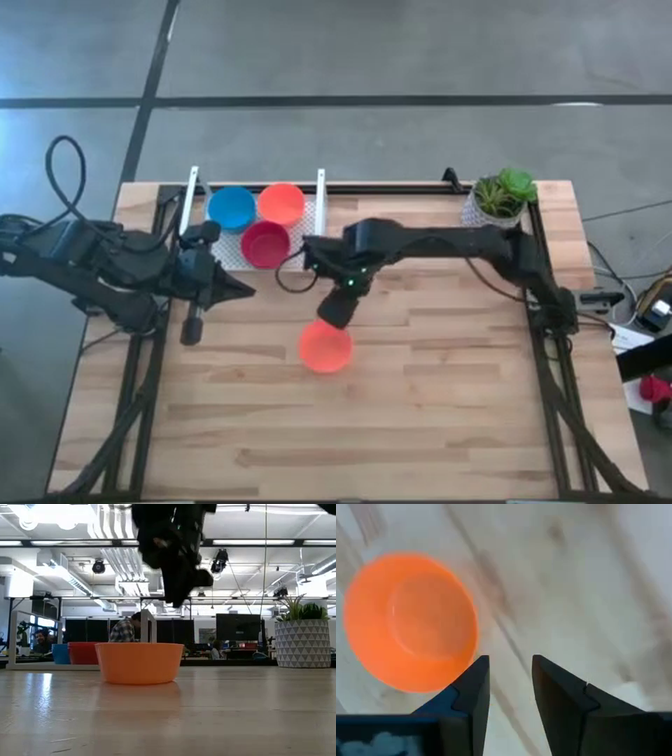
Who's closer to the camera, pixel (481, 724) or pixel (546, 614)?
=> Pixel (481, 724)
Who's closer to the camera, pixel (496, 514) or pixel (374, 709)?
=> Pixel (496, 514)
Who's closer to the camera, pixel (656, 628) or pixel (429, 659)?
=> Pixel (656, 628)
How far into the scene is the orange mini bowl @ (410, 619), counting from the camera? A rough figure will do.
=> 23 cm
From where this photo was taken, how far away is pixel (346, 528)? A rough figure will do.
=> 21 cm
